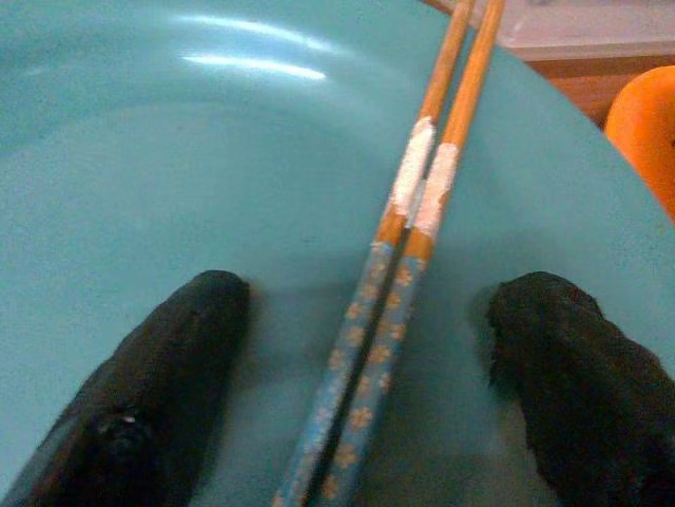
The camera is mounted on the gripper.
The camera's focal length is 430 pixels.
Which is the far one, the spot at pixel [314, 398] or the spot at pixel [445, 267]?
the spot at pixel [445, 267]
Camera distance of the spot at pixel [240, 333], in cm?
approx. 9.4 centimeters
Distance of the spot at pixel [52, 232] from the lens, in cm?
approx. 10.3 centimeters
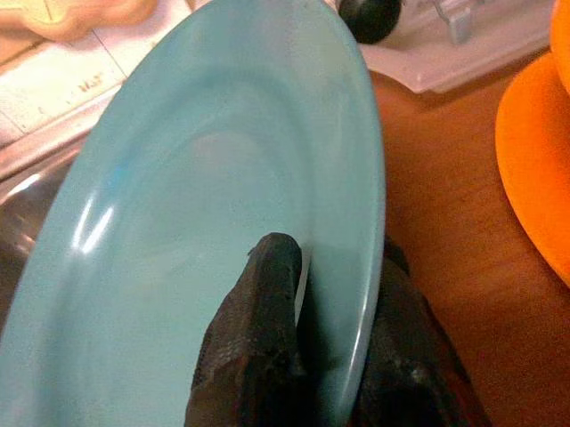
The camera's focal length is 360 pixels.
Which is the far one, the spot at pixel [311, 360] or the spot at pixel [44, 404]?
the spot at pixel [44, 404]
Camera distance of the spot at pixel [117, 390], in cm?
approx. 15.2 centimeters
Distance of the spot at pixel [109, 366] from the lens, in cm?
approx. 16.3 centimeters
